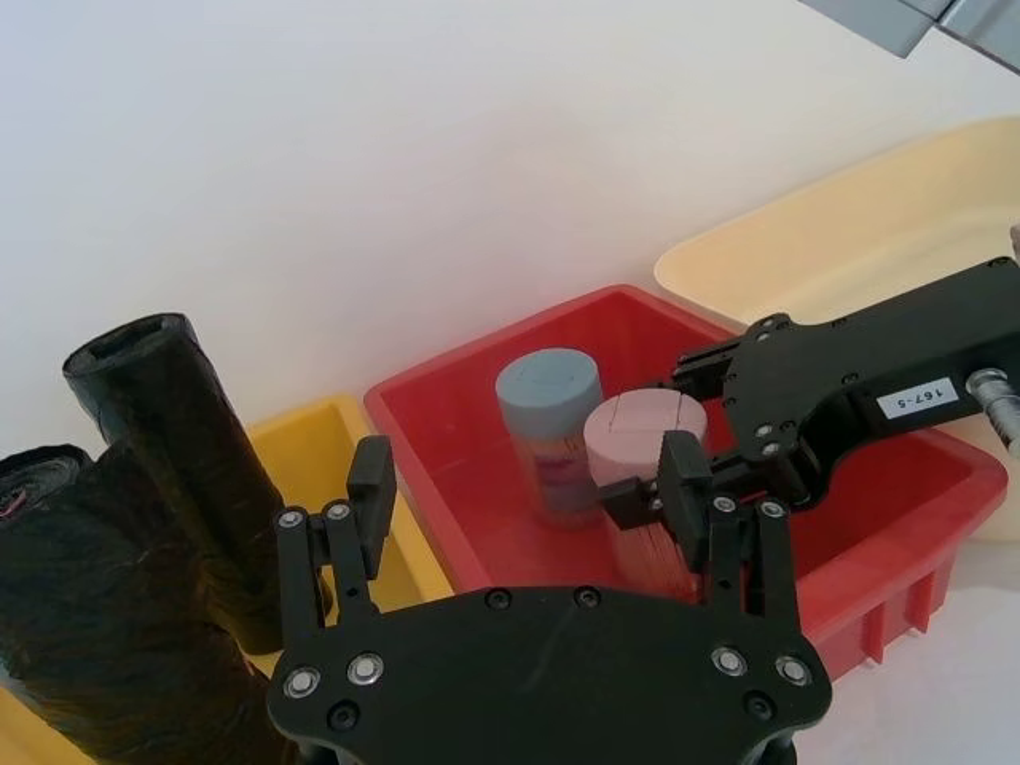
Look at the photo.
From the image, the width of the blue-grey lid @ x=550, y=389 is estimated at 5.0 centimeters.
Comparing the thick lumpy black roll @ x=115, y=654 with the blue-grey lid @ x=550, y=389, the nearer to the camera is the thick lumpy black roll.
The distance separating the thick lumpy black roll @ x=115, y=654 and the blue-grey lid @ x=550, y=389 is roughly 19.5 centimeters.
